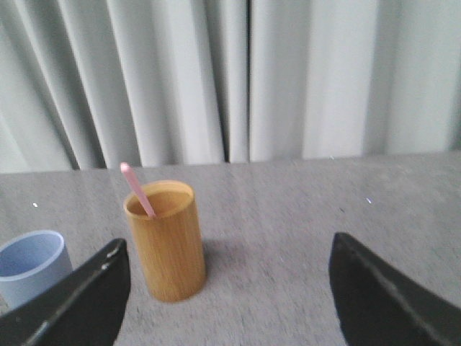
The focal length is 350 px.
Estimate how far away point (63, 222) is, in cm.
63.2
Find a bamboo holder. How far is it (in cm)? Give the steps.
Pixel: (167, 238)
Edges: (153, 182), (187, 296)
Size in pixels = sqrt((187 - 153)**2 + (296 - 182)**2) = 119 px
True size ~ 14.9 cm
Distance = focal length * true size / size in pixels = 350 * 14.9 / 119 = 43.8 cm
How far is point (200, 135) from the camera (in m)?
0.755
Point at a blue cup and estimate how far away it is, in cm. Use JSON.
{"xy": [34, 259], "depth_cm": 43.3}
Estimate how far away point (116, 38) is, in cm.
67.6
